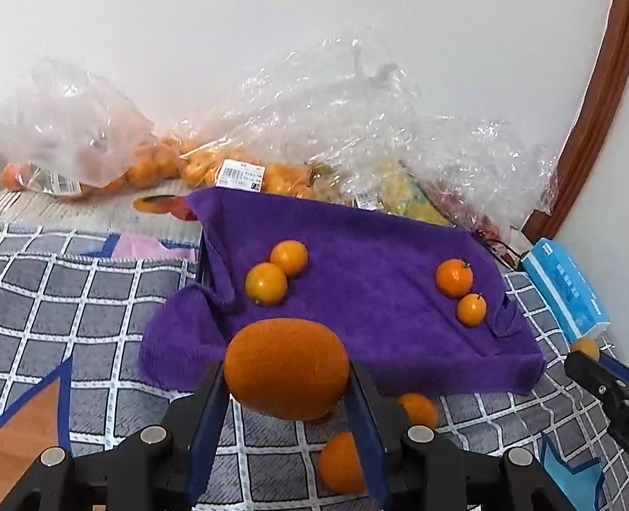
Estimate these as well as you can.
How far does pixel column 356, row 364 lie from the point of view of this shot, in centimeters?
Answer: Its depth is about 11.2 cm.
Say the depth of pixel column 164, row 319. Use centimeters.
Answer: It's about 20.4 cm away.
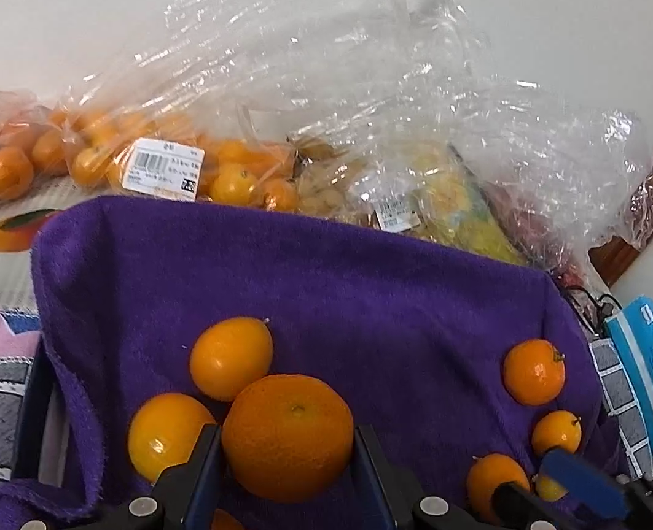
How far does pixel column 499, row 137 lie from the point of view of this shot, in centimeters?
Answer: Its depth is about 26.0 cm.
Say the depth of pixel column 402, row 336. Use centimeters.
Answer: It's about 21.5 cm away.
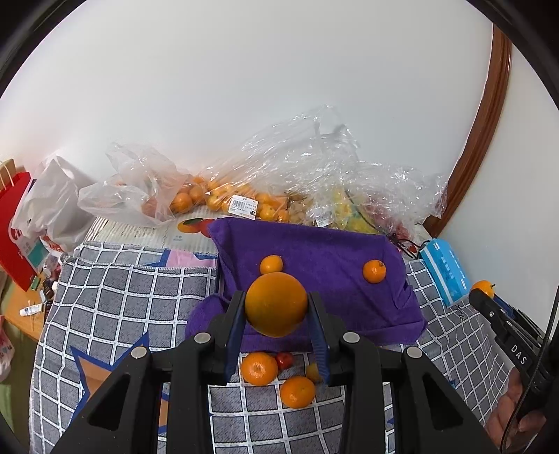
How far does pixel column 368, row 154 lie from the point of view of this shot, in centimeters?
Answer: Its depth is about 45.8 cm.
Say the depth of pixel column 232, row 247. Use centimeters.
Answer: It's about 34.3 cm away.
